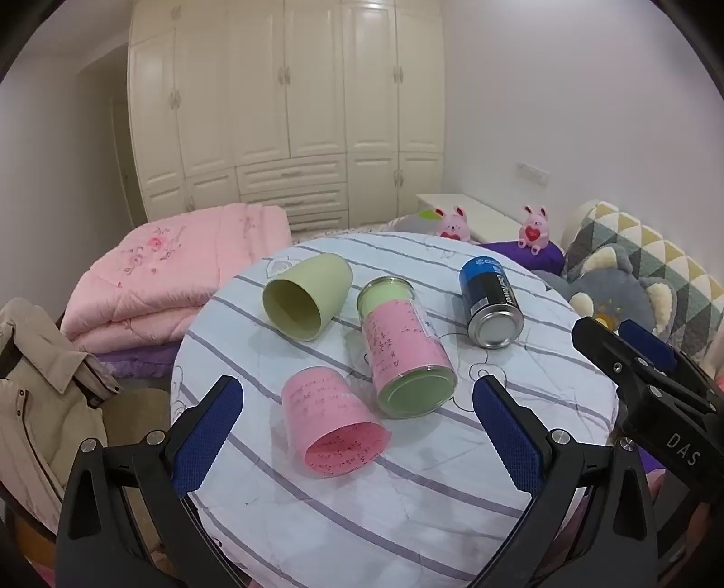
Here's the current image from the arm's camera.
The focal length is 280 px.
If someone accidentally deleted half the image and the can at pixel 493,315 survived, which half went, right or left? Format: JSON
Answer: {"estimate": "left"}
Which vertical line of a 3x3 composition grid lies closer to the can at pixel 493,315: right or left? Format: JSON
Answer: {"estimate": "right"}
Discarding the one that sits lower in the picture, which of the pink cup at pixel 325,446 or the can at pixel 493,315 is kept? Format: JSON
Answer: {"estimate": "the can"}
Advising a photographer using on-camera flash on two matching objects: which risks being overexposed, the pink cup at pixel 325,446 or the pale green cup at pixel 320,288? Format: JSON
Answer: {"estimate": "the pink cup"}
